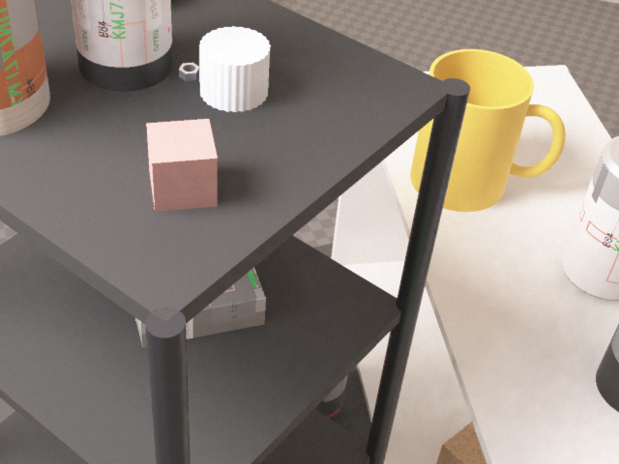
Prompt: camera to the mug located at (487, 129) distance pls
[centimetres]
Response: roughly 75.3cm

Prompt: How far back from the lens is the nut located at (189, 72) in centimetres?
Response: roughly 48.6cm

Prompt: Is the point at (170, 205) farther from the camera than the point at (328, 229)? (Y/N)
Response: N

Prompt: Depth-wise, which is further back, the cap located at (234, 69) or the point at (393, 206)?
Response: the point at (393, 206)

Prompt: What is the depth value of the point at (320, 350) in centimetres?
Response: roughly 58.9cm

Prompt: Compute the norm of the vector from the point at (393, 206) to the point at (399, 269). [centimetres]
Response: roughly 9.5cm

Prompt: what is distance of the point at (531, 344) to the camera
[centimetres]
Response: roughly 71.2cm

